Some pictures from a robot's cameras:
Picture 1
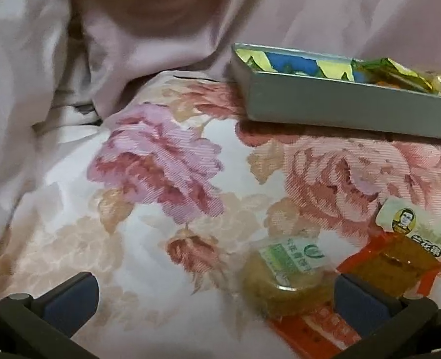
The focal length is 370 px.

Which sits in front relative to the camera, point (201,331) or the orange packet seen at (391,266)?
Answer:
Point (201,331).
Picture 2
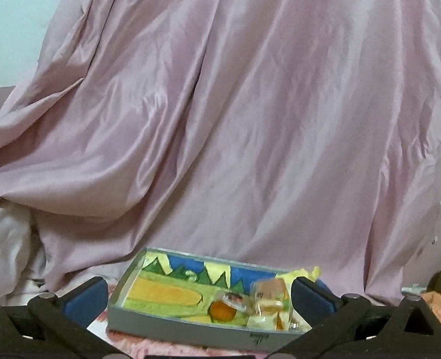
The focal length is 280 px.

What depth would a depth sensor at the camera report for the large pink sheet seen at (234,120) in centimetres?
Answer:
Roughly 62 cm.
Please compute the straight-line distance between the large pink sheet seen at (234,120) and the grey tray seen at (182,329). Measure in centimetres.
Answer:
Roughly 45 cm.
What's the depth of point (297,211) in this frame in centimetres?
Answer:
Roughly 59 cm.
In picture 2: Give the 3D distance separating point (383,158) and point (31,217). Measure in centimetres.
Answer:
Roughly 79 cm.
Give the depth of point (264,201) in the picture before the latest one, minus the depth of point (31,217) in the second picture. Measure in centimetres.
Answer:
-8 cm.
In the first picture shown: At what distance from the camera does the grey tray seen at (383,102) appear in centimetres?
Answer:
Roughly 25 cm.
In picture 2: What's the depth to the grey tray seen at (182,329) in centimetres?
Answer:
Roughly 28 cm.
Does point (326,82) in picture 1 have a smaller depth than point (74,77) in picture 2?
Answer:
Yes.
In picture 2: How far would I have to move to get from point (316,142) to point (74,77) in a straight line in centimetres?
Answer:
Roughly 48 cm.
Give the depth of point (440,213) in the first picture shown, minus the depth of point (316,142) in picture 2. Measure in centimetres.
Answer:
-29 cm.
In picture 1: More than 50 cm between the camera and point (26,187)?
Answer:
No.
